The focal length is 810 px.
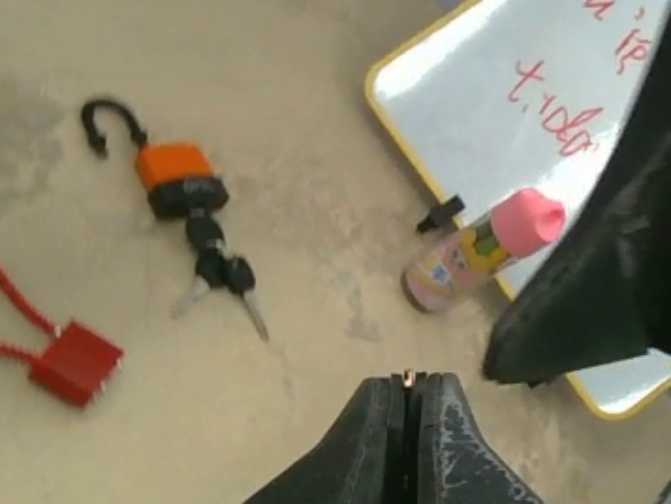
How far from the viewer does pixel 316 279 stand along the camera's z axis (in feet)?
1.808

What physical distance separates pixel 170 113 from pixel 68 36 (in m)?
0.073

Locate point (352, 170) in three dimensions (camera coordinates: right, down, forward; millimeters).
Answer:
(15, -63, 630)

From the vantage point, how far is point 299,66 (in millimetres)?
652

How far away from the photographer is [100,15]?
54.5cm

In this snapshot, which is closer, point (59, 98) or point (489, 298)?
point (59, 98)

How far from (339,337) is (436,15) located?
0.444 m

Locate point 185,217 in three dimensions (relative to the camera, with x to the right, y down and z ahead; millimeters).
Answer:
(-87, -21, 499)

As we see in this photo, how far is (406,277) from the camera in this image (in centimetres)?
59.6

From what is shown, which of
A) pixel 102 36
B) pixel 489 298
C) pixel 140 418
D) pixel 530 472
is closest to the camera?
pixel 140 418

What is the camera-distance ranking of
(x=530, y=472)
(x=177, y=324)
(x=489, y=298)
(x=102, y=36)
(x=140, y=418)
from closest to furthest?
(x=140, y=418) < (x=177, y=324) < (x=102, y=36) < (x=530, y=472) < (x=489, y=298)

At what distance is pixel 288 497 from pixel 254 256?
44.0cm

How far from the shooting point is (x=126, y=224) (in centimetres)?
48.0

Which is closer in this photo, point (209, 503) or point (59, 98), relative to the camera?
point (209, 503)

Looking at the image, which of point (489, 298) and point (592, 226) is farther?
point (489, 298)

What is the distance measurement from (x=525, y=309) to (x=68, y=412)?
0.962 ft

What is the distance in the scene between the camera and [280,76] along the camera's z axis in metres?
0.633

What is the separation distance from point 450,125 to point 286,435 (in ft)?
0.970

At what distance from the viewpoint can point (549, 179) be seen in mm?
637

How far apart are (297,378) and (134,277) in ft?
0.372

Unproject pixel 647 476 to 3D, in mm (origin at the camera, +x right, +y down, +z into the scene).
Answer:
(278, 201, 686)

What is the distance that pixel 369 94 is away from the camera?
25.89 inches

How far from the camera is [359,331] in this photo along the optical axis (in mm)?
553
